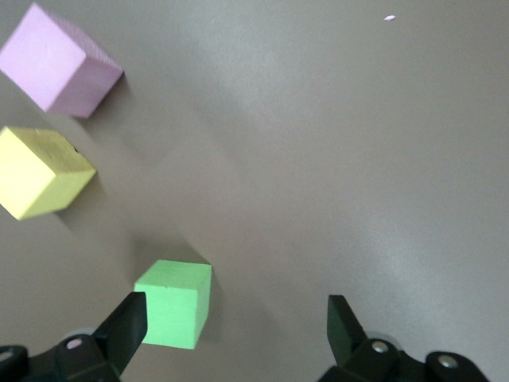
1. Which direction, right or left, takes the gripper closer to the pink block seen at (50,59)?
left
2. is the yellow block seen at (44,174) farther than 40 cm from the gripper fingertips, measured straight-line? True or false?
false
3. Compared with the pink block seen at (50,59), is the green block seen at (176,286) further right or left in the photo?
right
